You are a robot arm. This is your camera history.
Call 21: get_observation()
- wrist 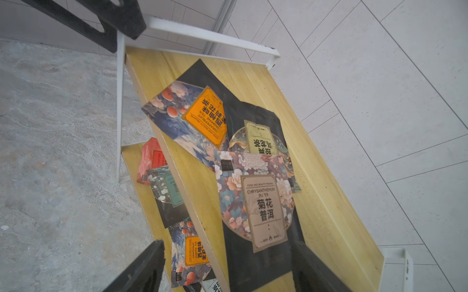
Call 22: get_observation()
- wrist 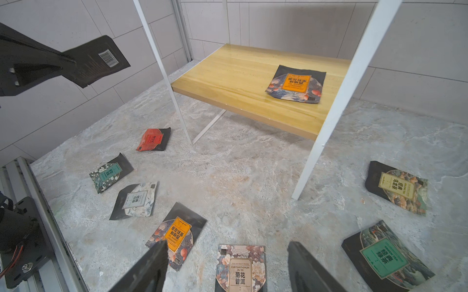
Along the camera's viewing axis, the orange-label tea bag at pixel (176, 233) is 312 millimeters out.
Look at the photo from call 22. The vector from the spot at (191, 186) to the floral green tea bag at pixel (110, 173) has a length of 232 millimeters.
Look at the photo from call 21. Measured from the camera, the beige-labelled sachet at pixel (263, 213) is 130 millimeters away.
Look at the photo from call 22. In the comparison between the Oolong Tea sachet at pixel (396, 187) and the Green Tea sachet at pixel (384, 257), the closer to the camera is the Green Tea sachet.
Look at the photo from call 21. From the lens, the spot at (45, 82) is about 406 millimeters away.
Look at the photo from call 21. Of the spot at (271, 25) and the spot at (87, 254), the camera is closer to the spot at (87, 254).
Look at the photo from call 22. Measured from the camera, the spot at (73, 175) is 447 millimeters away.
